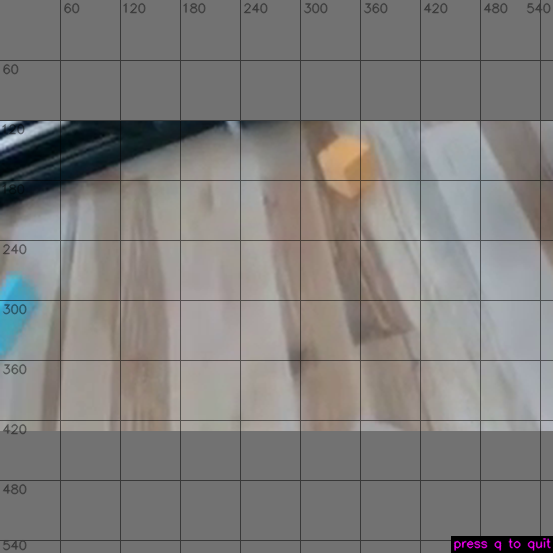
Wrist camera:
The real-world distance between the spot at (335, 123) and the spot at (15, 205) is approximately 33.7cm.
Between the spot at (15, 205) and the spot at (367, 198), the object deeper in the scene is the spot at (15, 205).
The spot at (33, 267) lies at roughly 59.2cm from the camera.
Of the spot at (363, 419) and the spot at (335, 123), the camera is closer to the spot at (363, 419).
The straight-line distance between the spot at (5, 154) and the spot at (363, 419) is 51.1cm.
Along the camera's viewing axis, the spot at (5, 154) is 69.1cm out.
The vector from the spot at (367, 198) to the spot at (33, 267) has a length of 30.8cm.
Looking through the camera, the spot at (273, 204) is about 54.1cm away.
